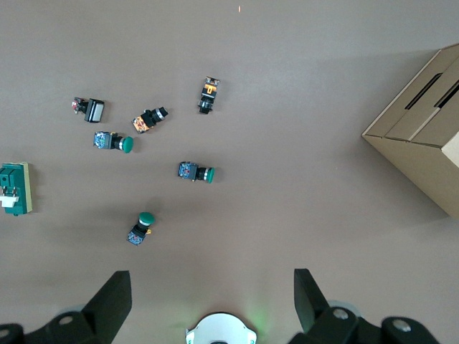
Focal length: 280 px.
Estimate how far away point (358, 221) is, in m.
0.679
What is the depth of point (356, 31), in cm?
58.9
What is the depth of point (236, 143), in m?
0.642
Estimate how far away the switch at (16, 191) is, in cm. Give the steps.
Physical size ≈ 12.2 cm
Endpoints: (16, 163), (16, 215)
Size in the image = 215 - 163 = 52 px
Depth = focal length · physical size / size in the image = 280 · 12.2 / 52 = 65.7 cm
